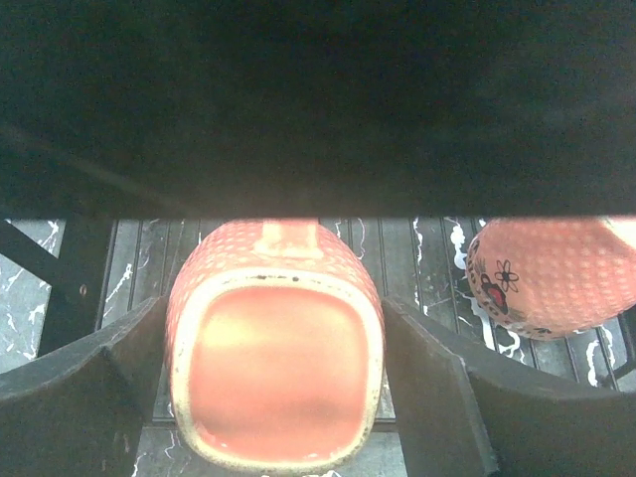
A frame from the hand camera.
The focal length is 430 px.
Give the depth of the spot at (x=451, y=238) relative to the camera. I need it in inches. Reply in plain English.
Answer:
The spot at (x=451, y=238) lies at roughly 10.7 inches from the camera.
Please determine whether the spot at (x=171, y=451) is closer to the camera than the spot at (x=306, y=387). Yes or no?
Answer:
no
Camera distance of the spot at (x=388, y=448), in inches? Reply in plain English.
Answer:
Seen from the camera, the spot at (x=388, y=448) lies at a depth of 8.9 inches.
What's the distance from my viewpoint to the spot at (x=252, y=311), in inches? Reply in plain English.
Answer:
The depth at the spot at (x=252, y=311) is 4.2 inches.
